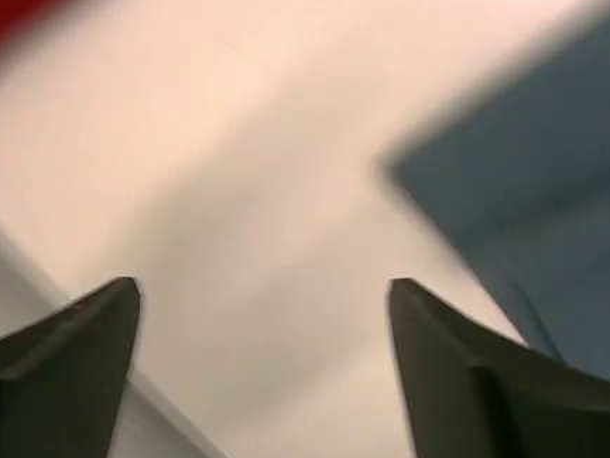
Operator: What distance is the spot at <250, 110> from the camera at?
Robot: 10.3 inches.
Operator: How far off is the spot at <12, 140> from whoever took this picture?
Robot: 11.3 inches.
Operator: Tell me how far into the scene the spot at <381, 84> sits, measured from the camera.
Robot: 9.7 inches.
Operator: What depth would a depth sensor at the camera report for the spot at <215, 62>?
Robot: 10.1 inches.
